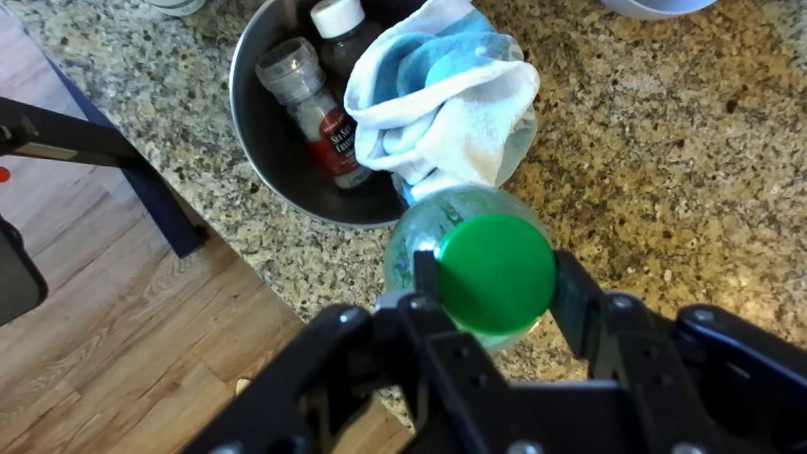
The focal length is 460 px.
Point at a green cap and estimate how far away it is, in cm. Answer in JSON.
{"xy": [494, 253], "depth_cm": 15.5}
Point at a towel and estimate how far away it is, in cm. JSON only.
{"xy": [444, 82], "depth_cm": 31.7}
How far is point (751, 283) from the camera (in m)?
0.549
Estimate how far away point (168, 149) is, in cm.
45.1
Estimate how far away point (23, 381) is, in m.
1.290
